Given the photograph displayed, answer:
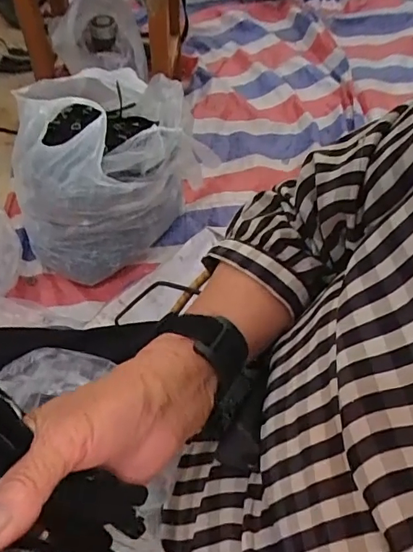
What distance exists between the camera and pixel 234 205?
3.282 ft

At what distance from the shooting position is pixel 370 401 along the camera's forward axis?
0.211 m

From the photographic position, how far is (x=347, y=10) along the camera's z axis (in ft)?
4.232

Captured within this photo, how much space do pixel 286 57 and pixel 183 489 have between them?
1160 mm

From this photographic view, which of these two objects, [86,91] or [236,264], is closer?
[236,264]

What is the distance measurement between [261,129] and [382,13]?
1.810 ft

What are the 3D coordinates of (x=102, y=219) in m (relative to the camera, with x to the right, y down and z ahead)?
(-0.175, -0.096, 0.810)

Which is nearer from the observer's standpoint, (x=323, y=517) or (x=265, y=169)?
(x=323, y=517)

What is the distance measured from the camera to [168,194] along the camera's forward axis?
0.860 m

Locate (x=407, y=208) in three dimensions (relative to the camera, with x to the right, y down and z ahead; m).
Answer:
(0.097, -0.032, 0.232)

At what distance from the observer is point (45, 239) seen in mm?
854

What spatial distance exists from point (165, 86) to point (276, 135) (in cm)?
43.0

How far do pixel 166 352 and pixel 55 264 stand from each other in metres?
0.674

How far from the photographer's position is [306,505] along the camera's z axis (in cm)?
23.4

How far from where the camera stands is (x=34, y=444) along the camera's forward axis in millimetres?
219

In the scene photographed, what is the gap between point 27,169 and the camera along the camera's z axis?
2.564 feet

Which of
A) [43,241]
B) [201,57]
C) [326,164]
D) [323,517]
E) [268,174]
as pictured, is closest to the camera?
[323,517]

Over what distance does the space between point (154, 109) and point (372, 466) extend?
744 millimetres

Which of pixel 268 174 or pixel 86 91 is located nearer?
pixel 86 91

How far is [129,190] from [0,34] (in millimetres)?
773

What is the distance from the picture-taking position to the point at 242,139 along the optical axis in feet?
3.603

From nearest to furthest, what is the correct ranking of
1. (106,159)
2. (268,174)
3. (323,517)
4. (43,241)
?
(323,517)
(106,159)
(43,241)
(268,174)

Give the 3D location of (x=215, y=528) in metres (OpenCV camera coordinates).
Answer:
(0.005, 0.149, 0.279)
